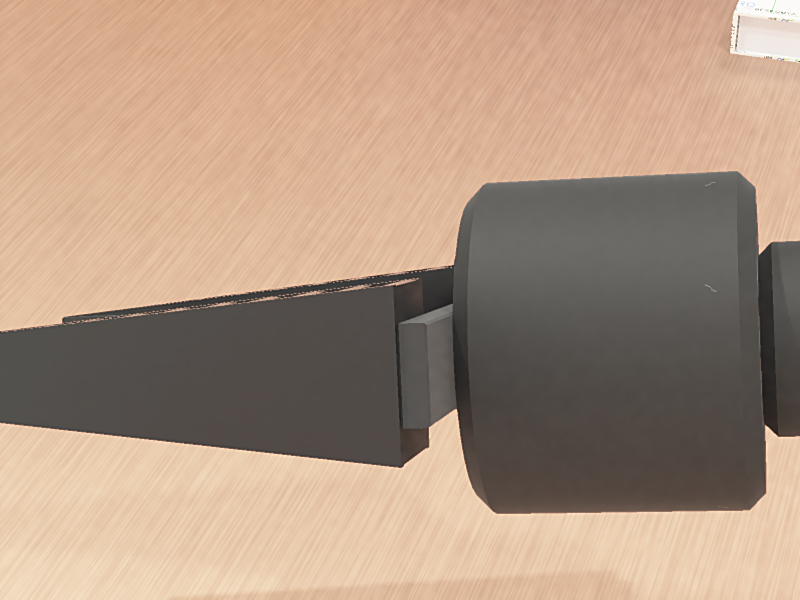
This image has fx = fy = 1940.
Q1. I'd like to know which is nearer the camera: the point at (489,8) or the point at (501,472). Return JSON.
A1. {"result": "point at (501,472)"}

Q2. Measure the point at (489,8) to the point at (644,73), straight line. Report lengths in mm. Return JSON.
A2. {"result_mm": 87}

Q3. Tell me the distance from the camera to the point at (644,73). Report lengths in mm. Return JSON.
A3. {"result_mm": 788}

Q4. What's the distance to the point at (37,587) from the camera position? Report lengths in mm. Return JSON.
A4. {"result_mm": 526}

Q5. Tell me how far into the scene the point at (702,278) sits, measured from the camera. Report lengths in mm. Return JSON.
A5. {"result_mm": 395}

